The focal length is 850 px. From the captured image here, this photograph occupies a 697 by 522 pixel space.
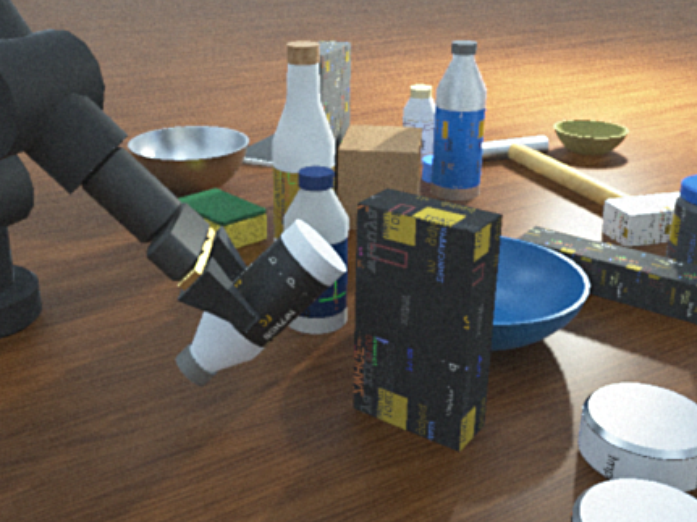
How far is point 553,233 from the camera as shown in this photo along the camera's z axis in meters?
0.880

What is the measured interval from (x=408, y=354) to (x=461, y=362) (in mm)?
41

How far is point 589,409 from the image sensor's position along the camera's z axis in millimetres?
597

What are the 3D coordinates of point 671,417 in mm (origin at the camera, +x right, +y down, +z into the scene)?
(215, 104, 591)

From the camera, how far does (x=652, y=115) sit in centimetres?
147.3

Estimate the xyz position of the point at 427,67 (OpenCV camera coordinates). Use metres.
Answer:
(0.171, -0.420, 1.845)

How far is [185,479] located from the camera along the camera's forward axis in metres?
0.570

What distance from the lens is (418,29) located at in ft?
7.584

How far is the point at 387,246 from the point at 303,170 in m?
0.172

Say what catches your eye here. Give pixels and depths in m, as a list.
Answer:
- sponge (230, 215): 0.913 m
- bottle (269, 296): 0.589 m
- bowl (591, 130): 1.307 m

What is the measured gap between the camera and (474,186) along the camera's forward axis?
107.6 cm

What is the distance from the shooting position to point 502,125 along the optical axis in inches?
55.41

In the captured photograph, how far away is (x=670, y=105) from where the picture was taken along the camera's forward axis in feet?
5.043
